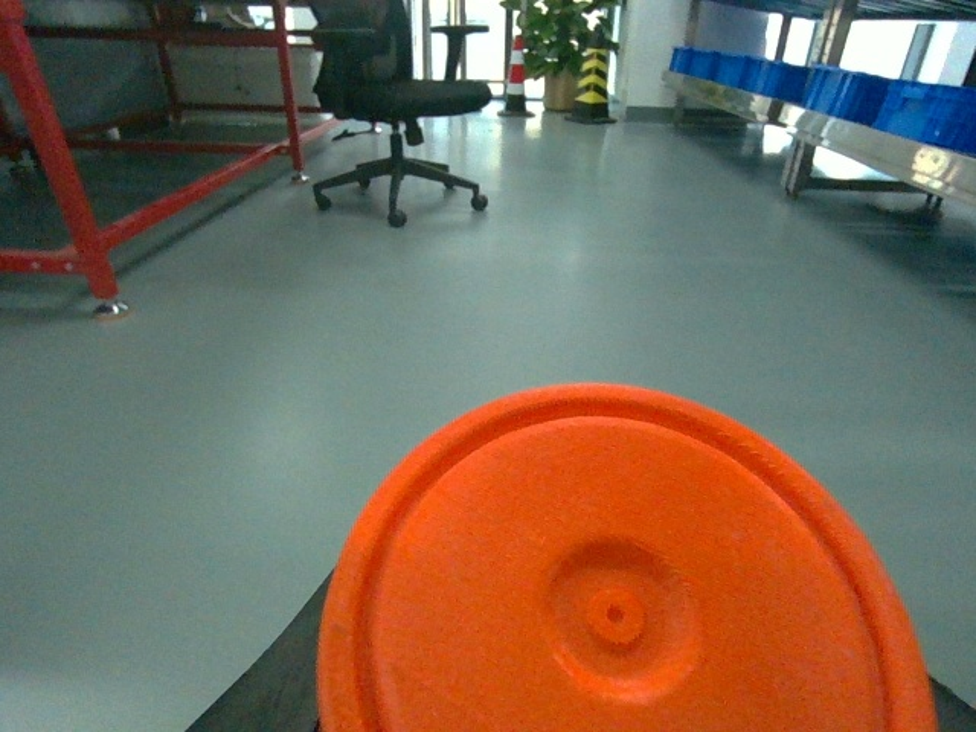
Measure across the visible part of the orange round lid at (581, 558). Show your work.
Physical span ≈ 6.1 cm
Endpoints: (340, 558), (876, 558)
Apparent span = 876 - 340 = 536 px
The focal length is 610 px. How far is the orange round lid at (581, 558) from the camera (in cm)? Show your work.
Distance from the camera = focal length × physical span / apparent span = 610 × 6.1 / 536 = 6.9 cm
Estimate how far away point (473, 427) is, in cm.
7.1
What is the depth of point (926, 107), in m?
1.665
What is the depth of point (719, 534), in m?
0.070
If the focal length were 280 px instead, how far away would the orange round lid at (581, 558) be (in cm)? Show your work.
Distance from the camera = focal length × physical span / apparent span = 280 × 6.1 / 536 = 3.2 cm
